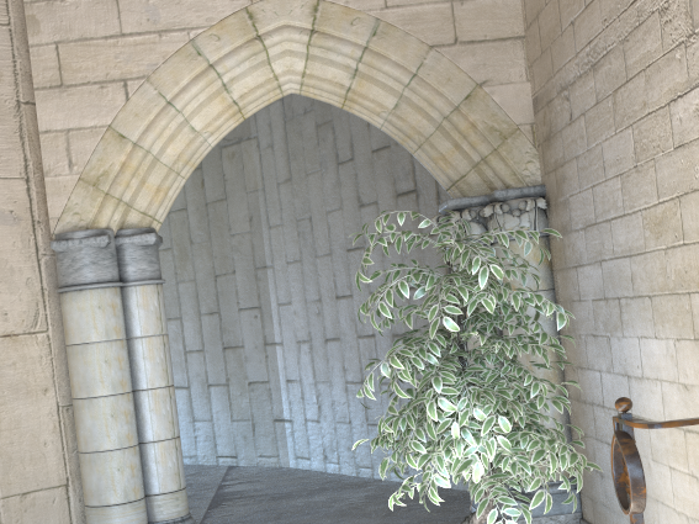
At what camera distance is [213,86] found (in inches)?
189

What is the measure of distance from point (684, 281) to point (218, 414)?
7.48m

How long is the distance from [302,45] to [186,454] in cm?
659

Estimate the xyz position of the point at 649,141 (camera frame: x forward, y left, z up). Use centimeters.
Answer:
(338, -91, 36)

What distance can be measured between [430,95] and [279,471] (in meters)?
5.32

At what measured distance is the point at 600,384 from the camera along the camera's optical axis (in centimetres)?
417

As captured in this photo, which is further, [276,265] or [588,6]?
[276,265]

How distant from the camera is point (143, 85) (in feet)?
15.5

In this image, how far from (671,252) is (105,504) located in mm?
2581

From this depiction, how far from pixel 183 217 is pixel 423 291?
703cm

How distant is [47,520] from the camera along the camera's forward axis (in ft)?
15.2

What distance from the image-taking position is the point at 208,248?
10.2 meters

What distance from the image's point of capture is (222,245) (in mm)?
10040

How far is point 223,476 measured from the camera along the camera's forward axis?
9.42 m

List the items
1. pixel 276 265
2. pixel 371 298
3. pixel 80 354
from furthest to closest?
1. pixel 276 265
2. pixel 80 354
3. pixel 371 298

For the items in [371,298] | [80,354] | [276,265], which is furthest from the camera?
[276,265]

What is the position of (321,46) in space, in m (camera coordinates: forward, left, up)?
(4.77, 0.12, 0.93)

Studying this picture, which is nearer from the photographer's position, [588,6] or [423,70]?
[588,6]

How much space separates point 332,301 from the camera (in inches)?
343

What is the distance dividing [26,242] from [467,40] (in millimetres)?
2102

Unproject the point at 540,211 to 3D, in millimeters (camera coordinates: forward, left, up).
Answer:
(4699, -810, 212)

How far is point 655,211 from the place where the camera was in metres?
3.38

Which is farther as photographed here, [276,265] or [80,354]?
[276,265]
